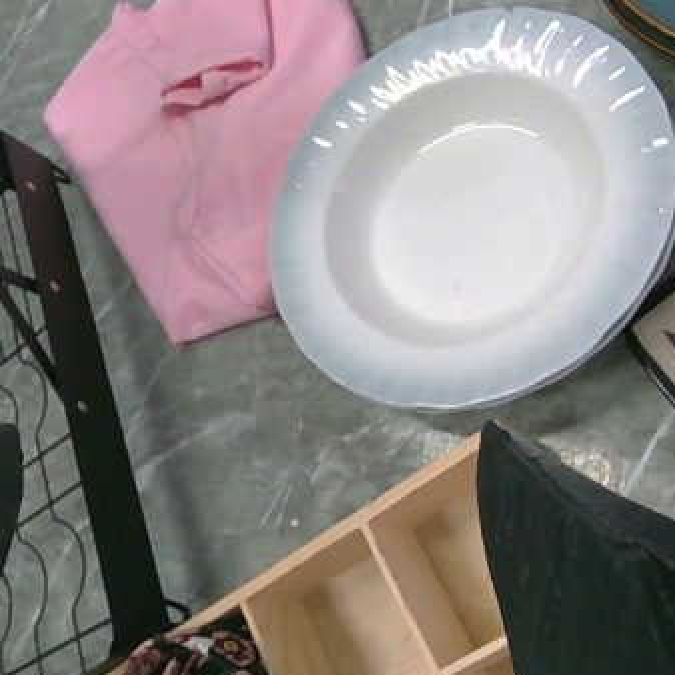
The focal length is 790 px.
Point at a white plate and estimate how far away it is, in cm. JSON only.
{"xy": [477, 211], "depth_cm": 41.2}
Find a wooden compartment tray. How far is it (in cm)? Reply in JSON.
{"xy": [379, 613], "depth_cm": 39.8}
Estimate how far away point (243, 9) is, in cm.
54.4
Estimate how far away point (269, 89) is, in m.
0.515
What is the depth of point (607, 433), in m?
0.368
